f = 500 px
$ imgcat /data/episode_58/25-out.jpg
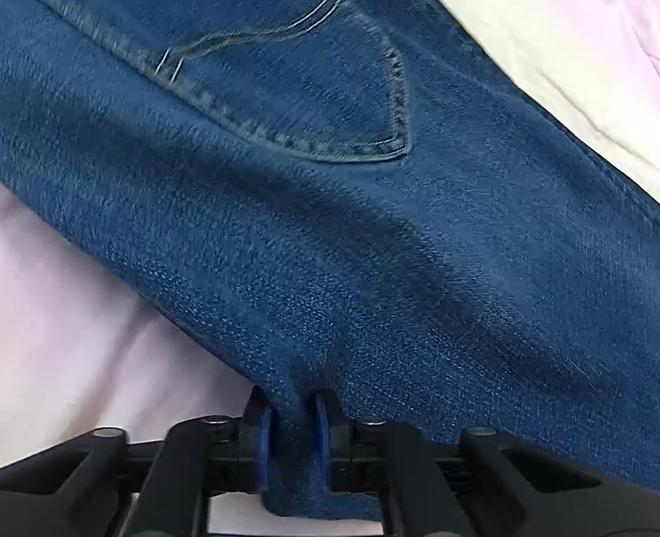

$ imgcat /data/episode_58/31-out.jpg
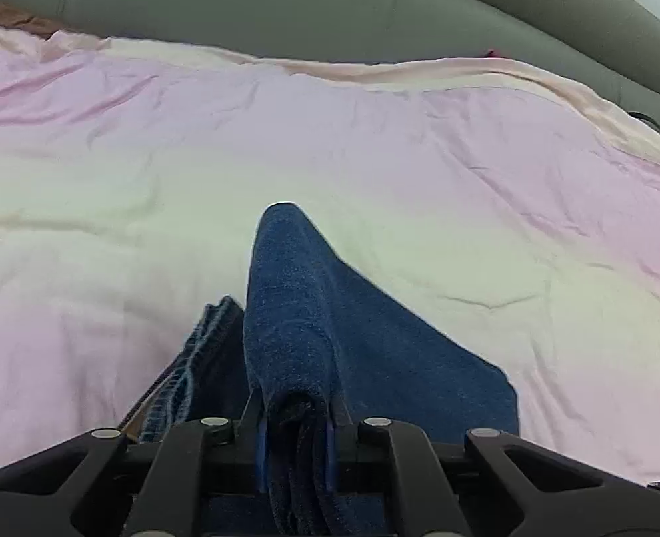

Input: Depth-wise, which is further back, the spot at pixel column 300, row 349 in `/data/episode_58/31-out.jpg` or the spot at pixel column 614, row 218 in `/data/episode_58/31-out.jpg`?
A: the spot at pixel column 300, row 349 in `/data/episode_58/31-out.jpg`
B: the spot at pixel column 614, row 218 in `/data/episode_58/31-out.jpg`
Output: B
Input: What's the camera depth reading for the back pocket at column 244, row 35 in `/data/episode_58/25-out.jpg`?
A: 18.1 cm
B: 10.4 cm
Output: A
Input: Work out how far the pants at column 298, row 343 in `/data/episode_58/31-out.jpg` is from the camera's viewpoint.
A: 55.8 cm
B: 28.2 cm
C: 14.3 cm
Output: C
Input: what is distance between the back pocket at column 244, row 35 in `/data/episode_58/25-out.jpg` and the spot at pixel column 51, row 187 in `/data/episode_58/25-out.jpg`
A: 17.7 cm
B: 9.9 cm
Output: B
